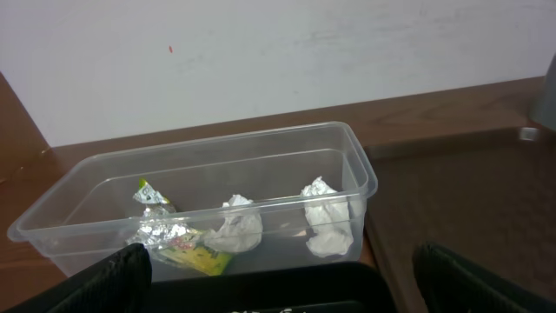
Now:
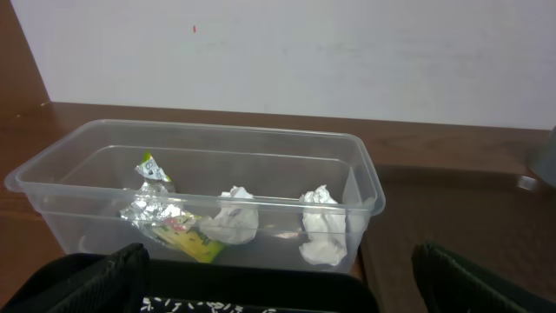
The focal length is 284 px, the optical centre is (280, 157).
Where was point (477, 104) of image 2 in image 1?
[465, 65]
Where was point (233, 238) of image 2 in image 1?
[238, 246]
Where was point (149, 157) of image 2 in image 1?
[145, 183]
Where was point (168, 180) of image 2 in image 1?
[166, 202]
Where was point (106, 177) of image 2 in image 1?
[109, 210]
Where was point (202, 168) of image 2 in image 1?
[200, 183]
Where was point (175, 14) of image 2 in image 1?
[149, 38]
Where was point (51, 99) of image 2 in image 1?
[50, 145]
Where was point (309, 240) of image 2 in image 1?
[315, 234]
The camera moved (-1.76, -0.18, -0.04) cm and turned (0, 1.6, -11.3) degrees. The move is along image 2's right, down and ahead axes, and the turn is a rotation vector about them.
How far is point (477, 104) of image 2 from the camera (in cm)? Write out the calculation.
In image 1: (465, 65)
Lens distortion: small
Without the rotation = (465, 65) rotated by (0, -1.6, 11.3) degrees = (468, 103)
Parallax in x = 468 - 477 = -9 px, too small to triangulate
Depth by eye ≈ 58.8 cm
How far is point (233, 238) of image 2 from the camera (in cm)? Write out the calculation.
In image 1: (238, 246)
Lens distortion: small
Without the rotation = (238, 246) rotated by (0, -1.6, 11.3) degrees = (213, 236)
Parallax in x = 213 - 233 = -20 px
Pixels from centre = 213 - 280 = -67 px
Depth = (focal length · move right - pixels from centre · move ahead) / parallax = (284 · (-1.76) - (-67) · (-0.04)) / (-20) = (-499.84 - 2.68) / (-20) = -502.52 / (-20) = 25.1 cm
